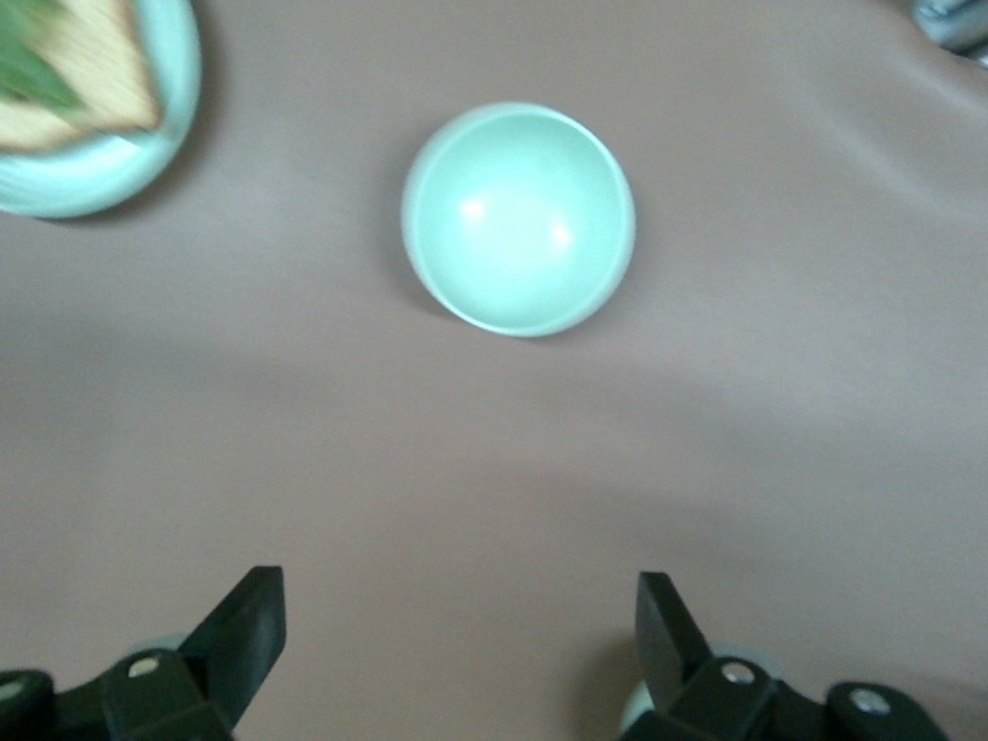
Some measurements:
green plate (x, y)	(91,176)
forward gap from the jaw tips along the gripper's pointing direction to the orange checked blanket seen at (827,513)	Not in view.
can see the mint-green bowl	Yes.
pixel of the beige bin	No beige bin in view.
